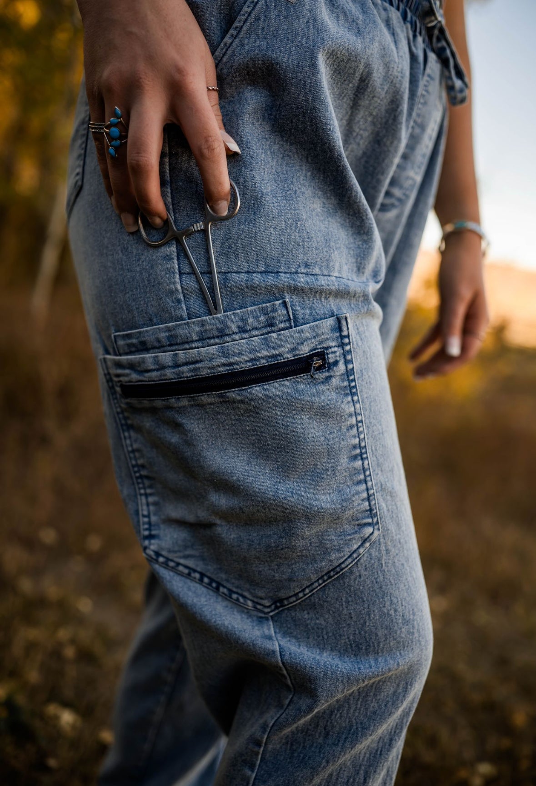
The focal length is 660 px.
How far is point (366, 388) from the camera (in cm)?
44.3
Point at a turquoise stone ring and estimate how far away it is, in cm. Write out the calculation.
Pixel: (112, 132)
Edge pixels: (114, 107), (114, 157)
Size in the image = 157 - 107 = 50 px
Real size ~ 3.1 cm
Depth = focal length * real size / size in the image = 660 * 3.1 / 50 = 40.9 cm
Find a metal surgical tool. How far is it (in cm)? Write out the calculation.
Pixel: (183, 243)
Edge pixels: (205, 200), (214, 313)
Size in the image = sqrt((214 - 205)**2 + (313 - 200)**2) = 113 px
Real size ~ 7.2 cm
Depth = focal length * real size / size in the image = 660 * 7.2 / 113 = 42.1 cm
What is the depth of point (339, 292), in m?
0.44
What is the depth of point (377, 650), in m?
0.43
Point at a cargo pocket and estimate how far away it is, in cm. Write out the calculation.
Pixel: (251, 461)
Edge pixels: (201, 347), (305, 595)
Size in the image = sqrt((305 - 201)**2 + (595 - 347)**2) = 269 px
Real size ~ 17.4 cm
Depth = focal length * real size / size in the image = 660 * 17.4 / 269 = 42.7 cm
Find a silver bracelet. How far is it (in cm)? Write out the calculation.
Pixel: (462, 229)
Edge pixels: (442, 230), (486, 235)
Size in the image = sqrt((486 - 442)**2 + (235 - 230)**2) = 44 px
Real size ~ 4.7 cm
Depth = focal length * real size / size in the image = 660 * 4.7 / 44 = 70.5 cm
